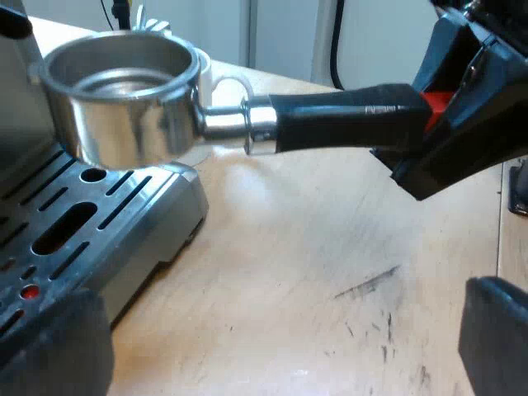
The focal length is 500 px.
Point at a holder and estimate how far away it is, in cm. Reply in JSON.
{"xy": [124, 100], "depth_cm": 19.2}
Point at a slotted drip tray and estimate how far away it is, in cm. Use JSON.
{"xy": [74, 223], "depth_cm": 35.4}
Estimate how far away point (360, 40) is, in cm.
131.3
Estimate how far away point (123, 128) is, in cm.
20.0
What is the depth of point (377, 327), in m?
0.363
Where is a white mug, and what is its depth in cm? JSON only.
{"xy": [213, 84], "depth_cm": 47.5}
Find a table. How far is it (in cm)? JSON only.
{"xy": [330, 271], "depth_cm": 40.1}
